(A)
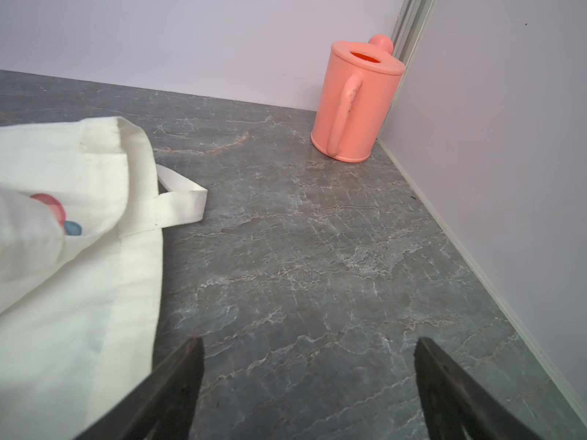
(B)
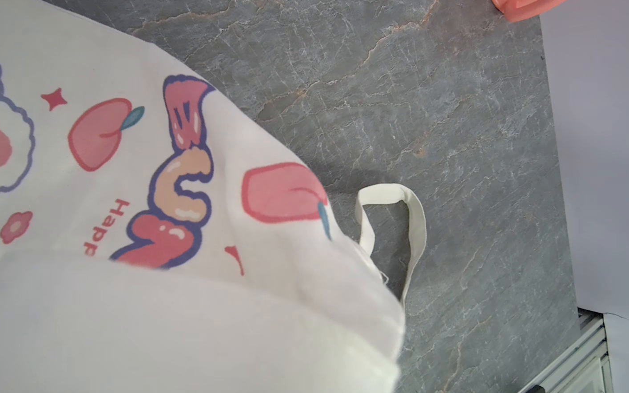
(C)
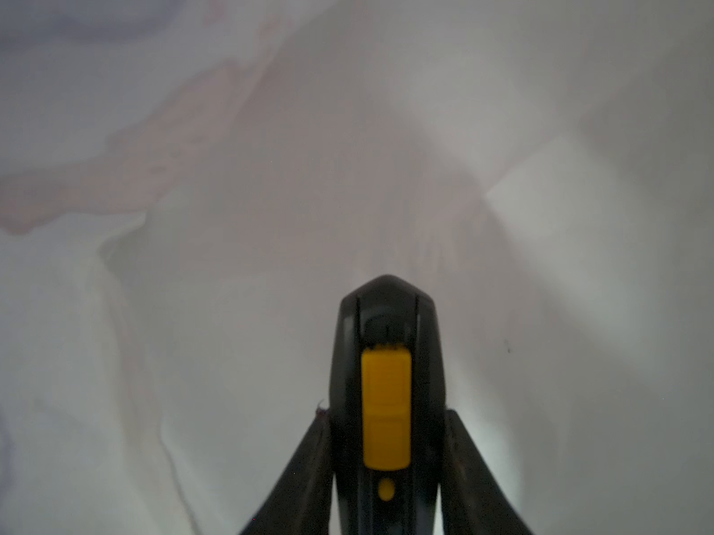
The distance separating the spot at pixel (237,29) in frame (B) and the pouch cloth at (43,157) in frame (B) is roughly 204 millimetres.
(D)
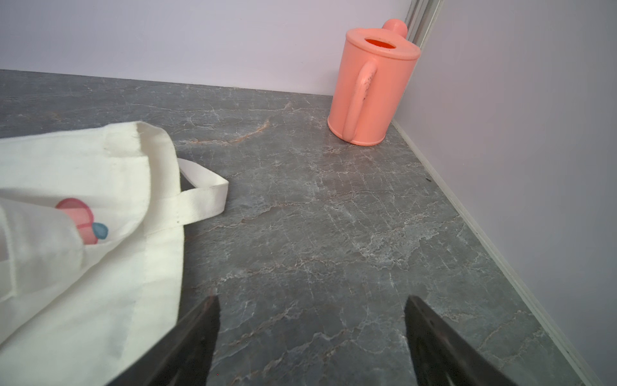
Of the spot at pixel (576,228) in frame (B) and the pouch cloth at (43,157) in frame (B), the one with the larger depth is the spot at pixel (576,228) in frame (B).
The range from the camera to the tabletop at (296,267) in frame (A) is 212 millimetres.
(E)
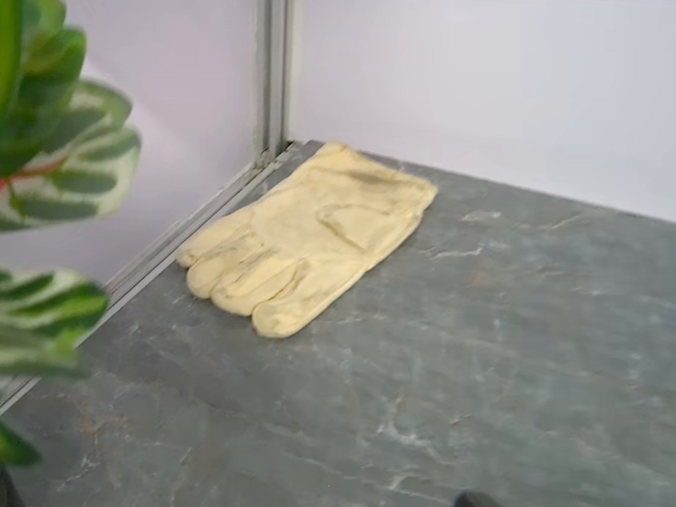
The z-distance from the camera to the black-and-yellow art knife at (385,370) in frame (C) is 76 millimetres.
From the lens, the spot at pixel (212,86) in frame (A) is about 418 millimetres away.
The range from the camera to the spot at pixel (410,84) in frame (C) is 195 millimetres.
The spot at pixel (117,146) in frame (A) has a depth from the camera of 178 millimetres.
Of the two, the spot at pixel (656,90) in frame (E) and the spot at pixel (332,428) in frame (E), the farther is the spot at pixel (656,90) in frame (E).
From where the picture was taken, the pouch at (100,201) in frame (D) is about 153 millimetres away.
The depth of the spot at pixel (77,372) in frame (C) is 220 millimetres.
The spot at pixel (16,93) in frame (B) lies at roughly 208 millimetres from the camera.
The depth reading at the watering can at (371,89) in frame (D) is 271 millimetres.
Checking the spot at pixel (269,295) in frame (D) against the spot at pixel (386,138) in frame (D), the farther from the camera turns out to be the spot at pixel (386,138) in frame (D).
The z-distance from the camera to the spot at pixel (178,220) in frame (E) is 482 millimetres.
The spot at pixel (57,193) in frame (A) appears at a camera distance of 170 millimetres.
